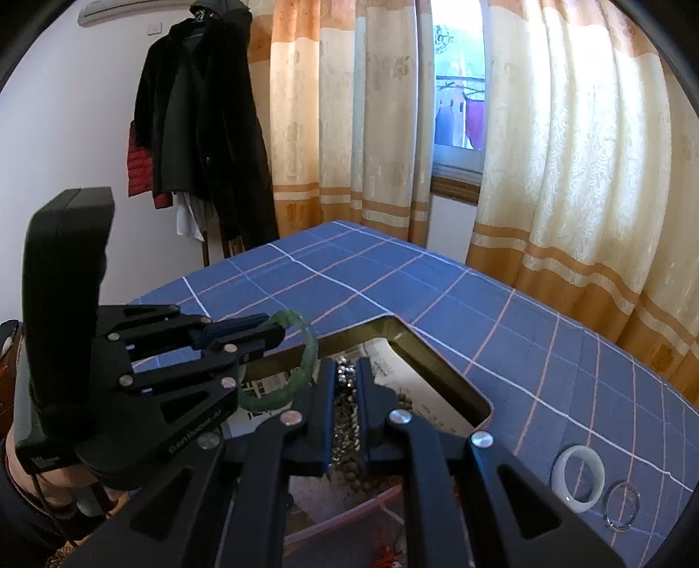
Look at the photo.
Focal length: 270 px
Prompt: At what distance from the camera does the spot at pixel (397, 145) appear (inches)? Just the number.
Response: 25.9

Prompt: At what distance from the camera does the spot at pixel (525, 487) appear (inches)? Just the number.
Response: 1.6

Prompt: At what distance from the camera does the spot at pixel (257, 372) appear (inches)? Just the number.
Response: 9.1

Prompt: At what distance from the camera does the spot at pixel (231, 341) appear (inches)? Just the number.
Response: 5.6

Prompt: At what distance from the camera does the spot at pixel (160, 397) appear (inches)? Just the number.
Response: 3.5

